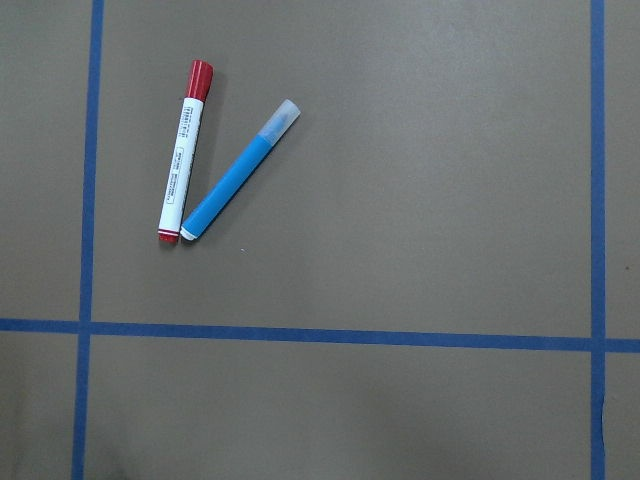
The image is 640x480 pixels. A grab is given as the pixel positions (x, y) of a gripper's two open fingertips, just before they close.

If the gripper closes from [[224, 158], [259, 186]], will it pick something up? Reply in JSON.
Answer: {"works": true}

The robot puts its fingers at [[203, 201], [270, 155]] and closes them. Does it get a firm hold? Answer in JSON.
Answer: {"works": false, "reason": "too_narrow"}

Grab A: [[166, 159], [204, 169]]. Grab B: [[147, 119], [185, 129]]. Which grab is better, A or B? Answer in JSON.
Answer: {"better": "A", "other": "finger_hits_object"}

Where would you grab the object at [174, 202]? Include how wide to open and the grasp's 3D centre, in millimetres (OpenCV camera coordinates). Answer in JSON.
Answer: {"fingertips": [[166, 149], [208, 155]], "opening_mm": 35, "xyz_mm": [-106, -68, 367]}

